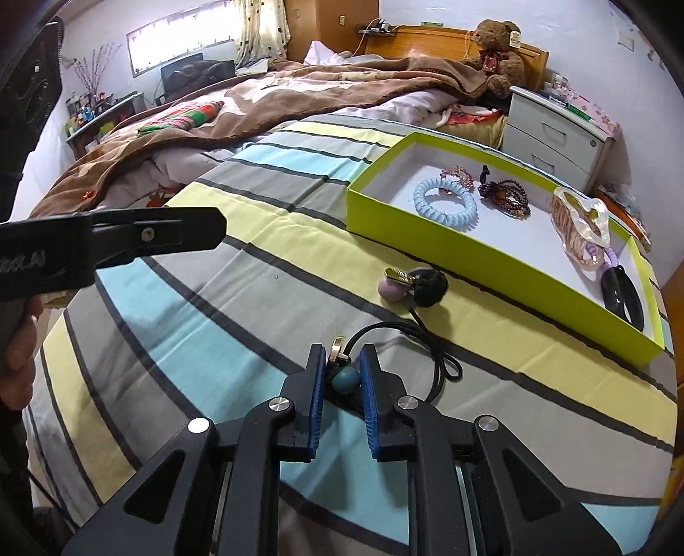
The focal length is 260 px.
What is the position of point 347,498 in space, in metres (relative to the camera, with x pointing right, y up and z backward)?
(0.003, -0.091, -0.087)

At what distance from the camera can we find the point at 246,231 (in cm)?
19.0

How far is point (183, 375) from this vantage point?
0.122 m

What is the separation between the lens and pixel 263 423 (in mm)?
66

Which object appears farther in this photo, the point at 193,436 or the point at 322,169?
the point at 322,169

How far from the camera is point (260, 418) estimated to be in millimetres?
69

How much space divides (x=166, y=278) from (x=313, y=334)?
0.123 metres

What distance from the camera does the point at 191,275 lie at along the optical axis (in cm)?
16.6

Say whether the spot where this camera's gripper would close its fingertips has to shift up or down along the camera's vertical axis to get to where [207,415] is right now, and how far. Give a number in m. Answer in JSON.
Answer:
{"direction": "down", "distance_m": 0.028}

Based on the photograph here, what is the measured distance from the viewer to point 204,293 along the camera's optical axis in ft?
0.510

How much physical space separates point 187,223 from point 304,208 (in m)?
0.122

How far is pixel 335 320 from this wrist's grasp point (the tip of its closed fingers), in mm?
23

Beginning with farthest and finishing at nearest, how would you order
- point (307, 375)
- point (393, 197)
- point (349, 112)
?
point (349, 112) → point (393, 197) → point (307, 375)

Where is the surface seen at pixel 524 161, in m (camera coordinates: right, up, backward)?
(0.698, 0.477, -0.732)

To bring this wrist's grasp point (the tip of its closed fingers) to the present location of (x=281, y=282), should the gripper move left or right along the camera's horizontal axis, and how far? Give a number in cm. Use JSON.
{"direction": "left", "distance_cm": 3.7}

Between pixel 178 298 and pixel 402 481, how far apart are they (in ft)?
0.557

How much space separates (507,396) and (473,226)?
5.10 inches

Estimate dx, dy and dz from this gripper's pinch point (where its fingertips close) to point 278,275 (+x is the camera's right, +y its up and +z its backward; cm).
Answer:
(-4.0, 4.4, -3.3)

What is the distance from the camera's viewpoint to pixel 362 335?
136 millimetres

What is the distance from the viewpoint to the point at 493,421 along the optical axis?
0.202 feet

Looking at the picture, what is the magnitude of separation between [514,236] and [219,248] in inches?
9.17

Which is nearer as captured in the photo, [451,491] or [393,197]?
[451,491]

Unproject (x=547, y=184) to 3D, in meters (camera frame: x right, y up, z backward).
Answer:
(0.209, 0.103, -0.188)

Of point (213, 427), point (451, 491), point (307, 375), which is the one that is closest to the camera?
point (451, 491)

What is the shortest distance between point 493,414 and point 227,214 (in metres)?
0.237

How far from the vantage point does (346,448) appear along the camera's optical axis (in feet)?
0.333
